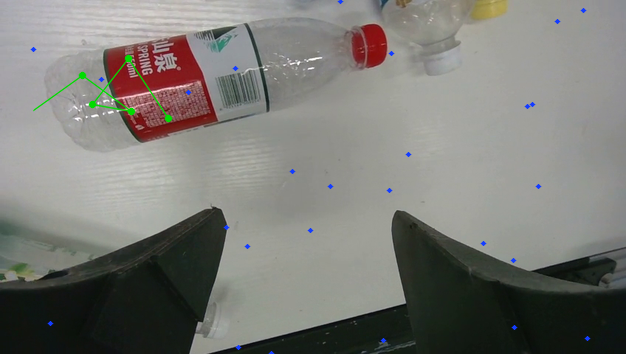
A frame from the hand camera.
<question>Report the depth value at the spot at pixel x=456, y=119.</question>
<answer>34.0 cm</answer>
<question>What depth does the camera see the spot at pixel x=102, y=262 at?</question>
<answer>8.4 cm</answer>
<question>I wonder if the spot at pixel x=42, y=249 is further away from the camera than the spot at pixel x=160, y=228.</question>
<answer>no</answer>
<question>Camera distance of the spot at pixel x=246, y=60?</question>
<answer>20.4 cm</answer>
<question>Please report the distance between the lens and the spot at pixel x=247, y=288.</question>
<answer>33.6 cm</answer>
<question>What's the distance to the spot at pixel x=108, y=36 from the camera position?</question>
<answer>22.7 cm</answer>
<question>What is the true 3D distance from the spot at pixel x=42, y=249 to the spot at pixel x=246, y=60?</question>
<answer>20.4 cm</answer>
